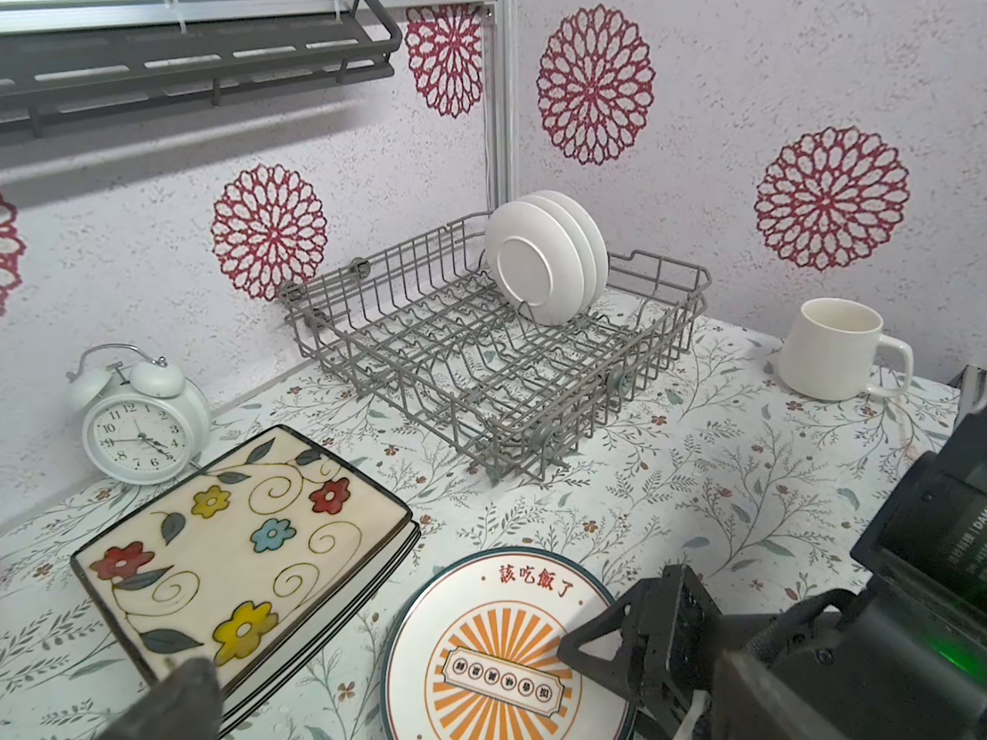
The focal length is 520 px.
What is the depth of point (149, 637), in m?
0.37
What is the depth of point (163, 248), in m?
0.61
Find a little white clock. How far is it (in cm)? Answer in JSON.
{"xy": [145, 424], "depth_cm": 53.8}
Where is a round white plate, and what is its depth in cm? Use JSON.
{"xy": [535, 267], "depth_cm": 76.4}
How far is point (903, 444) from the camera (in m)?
0.55
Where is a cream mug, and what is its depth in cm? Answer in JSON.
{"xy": [834, 341], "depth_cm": 58.8}
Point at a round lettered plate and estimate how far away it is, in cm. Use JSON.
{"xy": [510, 738], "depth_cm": 34.5}
